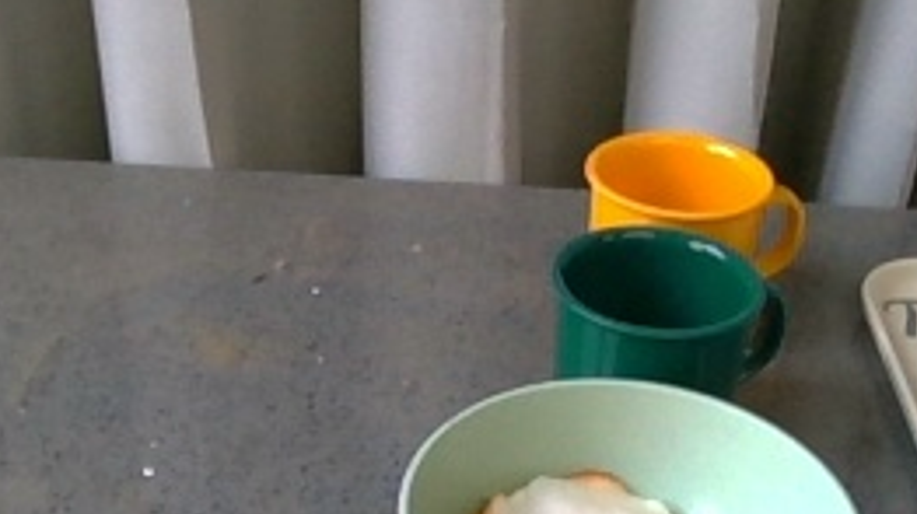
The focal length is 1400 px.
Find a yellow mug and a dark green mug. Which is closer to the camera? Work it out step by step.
Yellow mug: pixel (694, 183), depth ≈ 60.1 cm
Dark green mug: pixel (656, 288), depth ≈ 52.2 cm
Depths: 52.2 < 60.1
Closer: dark green mug
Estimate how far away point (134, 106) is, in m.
0.700
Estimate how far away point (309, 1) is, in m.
0.695
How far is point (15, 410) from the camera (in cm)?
53.3
